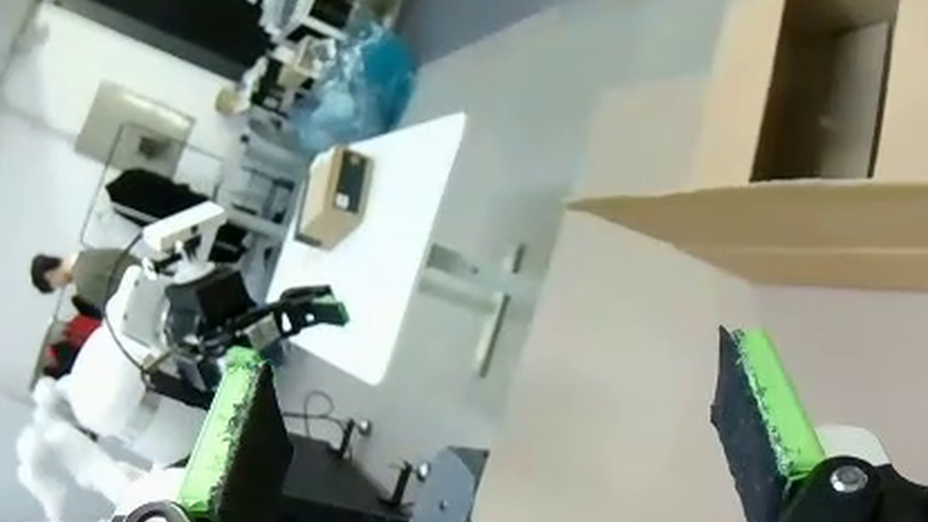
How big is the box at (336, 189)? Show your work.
Real size: about 24.8 cm
Opposite edges: (325, 246), (344, 149)
Size in pixels = sqrt((344 - 325)^2 + (246 - 149)^2) = 99 px
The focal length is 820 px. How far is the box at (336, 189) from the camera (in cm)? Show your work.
Depth = focal length * real size / size in pixels = 820 * 24.8 / 99 = 205.4 cm
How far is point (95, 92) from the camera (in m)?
5.363
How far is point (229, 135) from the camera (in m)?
5.752
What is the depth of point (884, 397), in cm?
55.8
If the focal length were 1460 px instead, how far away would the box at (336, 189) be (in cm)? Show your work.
Depth = focal length * real size / size in pixels = 1460 * 24.8 / 99 = 365.7 cm
